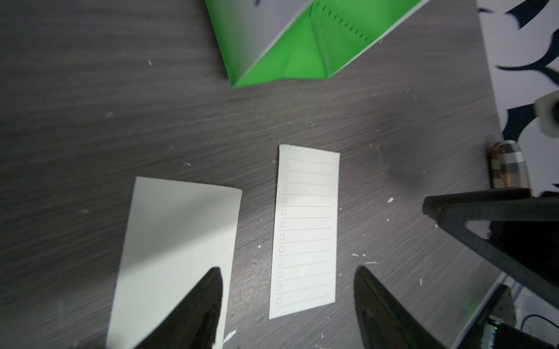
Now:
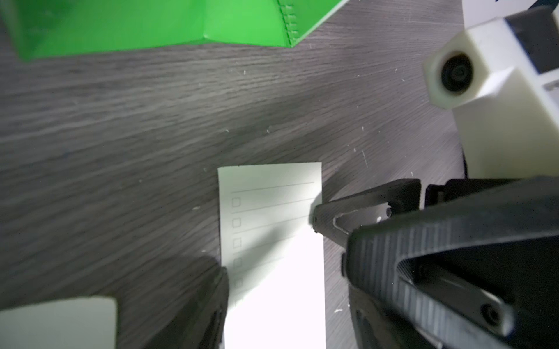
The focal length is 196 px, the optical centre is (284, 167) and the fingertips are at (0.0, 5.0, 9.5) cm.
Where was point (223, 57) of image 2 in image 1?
[291, 85]
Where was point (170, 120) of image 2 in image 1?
[266, 115]
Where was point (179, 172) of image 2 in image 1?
[268, 141]
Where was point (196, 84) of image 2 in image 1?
[278, 98]
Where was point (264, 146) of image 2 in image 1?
[310, 134]
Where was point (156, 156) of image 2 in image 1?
[259, 132]
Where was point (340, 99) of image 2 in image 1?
[360, 109]
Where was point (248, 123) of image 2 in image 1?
[302, 120]
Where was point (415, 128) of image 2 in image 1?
[428, 135]
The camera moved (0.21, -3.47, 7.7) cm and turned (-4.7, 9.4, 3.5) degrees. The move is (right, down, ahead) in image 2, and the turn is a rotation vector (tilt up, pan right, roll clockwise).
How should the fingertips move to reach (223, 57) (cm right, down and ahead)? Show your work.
Same point in image 1: (291, 85)
Lens distortion: small
Without the rotation = (291, 85) rotated by (4.7, -9.4, -3.5) degrees = (253, 65)
Disparity in x = 253 - 223 = 30 px
Pixels from centre = 253 - 284 = -31 px
Depth = (focal length * move right - pixels from centre * move ahead) / disparity = (196 * 0.21 - (-31) * 7.7) / 30 = (41.16 - (-238.7)) / 30 = 279.86 / 30 = 9.3 cm
Right of the camera ~ -2.9 cm
Down from the camera ~ -4.9 cm
Offset = (right, down, depth) - fingertips = (-2.9, -4.9, 9.3) - (0.0, 5.0, 9.5) = (-2.9, -9.9, -0.2) cm
Is that point where the fingertips would close? no
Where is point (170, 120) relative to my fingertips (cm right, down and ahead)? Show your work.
Same point in image 1: (266, 115)
Lens distortion: small
Without the rotation = (266, 115) rotated by (4.7, -9.4, -3.5) degrees = (228, 98)
Disparity in x = 228 - 170 = 58 px
Pixels from centre = 228 - 284 = -56 px
Depth = (focal length * move right - pixels from centre * move ahead) / disparity = (196 * 0.21 - (-56) * 7.7) / 58 = (41.16 - (-431.2)) / 58 = 472.36 / 58 = 8.1 cm
Right of the camera ~ -4.8 cm
Down from the camera ~ -1.8 cm
Offset = (right, down, depth) - fingertips = (-4.8, -1.8, 8.1) - (0.0, 5.0, 9.5) = (-4.8, -6.8, -1.4) cm
Is that point where the fingertips would close? no
